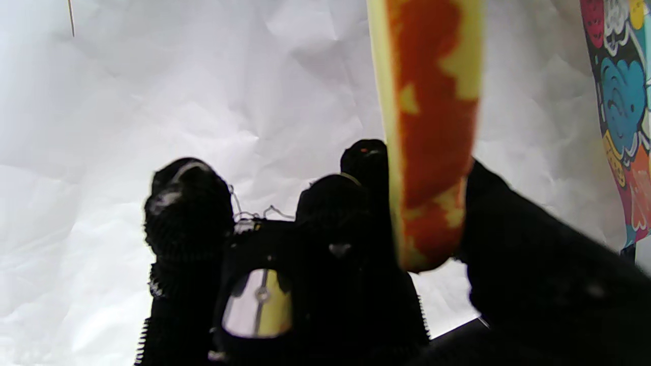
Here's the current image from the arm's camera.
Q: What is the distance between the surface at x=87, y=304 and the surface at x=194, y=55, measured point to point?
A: Close to 0.586 m.
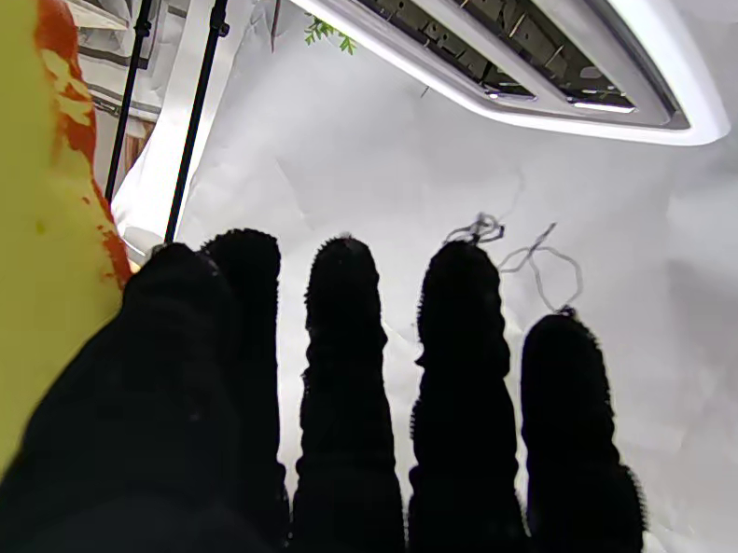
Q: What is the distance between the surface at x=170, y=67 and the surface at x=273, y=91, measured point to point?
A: Close to 0.576 m.
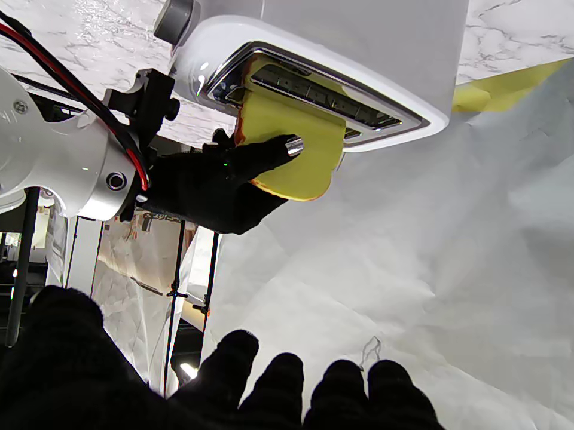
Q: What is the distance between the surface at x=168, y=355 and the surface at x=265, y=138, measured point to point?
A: Close to 1.587 m.
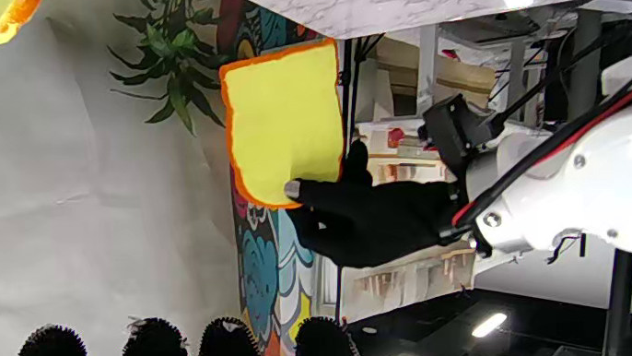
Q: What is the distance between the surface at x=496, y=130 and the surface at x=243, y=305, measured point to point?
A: Close to 0.929 m.
